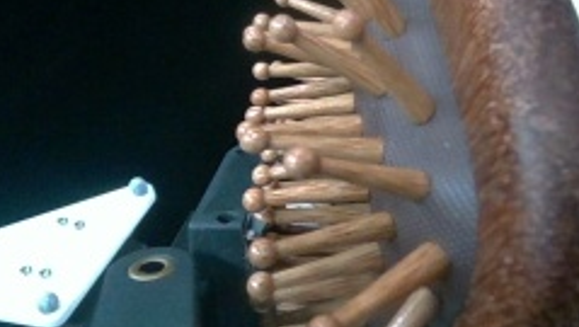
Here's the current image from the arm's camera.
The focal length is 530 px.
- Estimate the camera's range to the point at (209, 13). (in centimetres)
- 112.8 centimeters
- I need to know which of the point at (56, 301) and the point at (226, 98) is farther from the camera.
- the point at (226, 98)
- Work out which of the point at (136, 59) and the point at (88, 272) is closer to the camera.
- the point at (88, 272)
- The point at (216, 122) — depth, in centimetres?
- 120.9 centimeters
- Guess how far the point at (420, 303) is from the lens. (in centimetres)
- 7.0 centimeters
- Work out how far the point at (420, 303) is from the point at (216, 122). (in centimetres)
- 115.8 centimeters
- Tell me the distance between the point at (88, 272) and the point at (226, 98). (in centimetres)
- 102.7 centimeters
